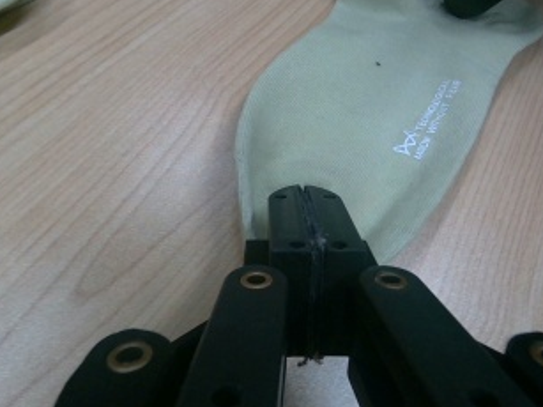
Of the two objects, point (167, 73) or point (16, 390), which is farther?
point (167, 73)

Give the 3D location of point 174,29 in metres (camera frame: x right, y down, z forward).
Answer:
(-0.038, -0.069, 0.151)

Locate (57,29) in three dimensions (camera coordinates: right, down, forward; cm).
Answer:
(-7.9, -6.5, 14.1)

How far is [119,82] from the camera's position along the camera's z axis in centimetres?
13.3

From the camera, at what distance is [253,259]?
83 millimetres

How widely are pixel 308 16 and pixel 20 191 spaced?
5.18 inches

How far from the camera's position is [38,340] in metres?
0.09

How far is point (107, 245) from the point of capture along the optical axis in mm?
105

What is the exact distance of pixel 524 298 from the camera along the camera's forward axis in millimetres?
117

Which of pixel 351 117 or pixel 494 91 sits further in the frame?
pixel 494 91

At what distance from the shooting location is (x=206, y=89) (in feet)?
0.45

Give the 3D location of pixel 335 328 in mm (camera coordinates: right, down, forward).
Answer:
(13, 25, 76)

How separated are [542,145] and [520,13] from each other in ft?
0.25

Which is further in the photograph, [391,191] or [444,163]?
[444,163]

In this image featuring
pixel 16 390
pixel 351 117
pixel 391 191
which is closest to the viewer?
pixel 16 390

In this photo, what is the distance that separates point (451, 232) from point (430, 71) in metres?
0.07

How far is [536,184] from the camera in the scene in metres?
0.14

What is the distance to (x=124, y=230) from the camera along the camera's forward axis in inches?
4.23

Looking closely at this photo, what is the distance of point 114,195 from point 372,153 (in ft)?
0.26

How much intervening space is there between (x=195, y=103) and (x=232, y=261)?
0.194ft

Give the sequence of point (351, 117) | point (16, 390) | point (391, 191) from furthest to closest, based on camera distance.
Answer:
point (351, 117) > point (391, 191) > point (16, 390)

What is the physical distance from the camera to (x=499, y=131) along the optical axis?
15.1 cm

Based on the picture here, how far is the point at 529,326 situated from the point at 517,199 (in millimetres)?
45
